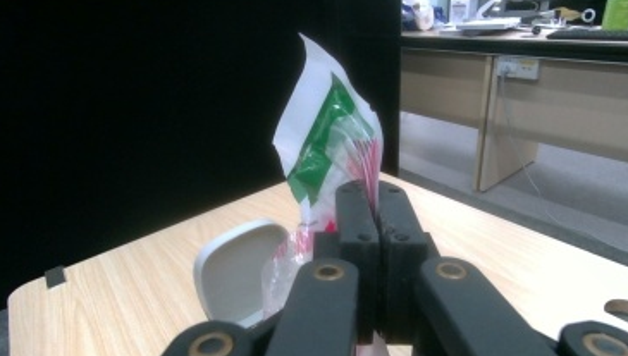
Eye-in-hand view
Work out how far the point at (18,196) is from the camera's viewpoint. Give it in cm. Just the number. 88.5
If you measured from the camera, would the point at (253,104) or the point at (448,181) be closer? point at (253,104)
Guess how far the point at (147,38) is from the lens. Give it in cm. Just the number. 95.6
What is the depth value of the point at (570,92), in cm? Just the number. 143.2
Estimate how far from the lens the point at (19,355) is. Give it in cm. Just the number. 40.8
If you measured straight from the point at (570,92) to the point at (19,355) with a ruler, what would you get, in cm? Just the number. 176.0
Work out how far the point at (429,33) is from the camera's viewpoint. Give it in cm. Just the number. 185.6
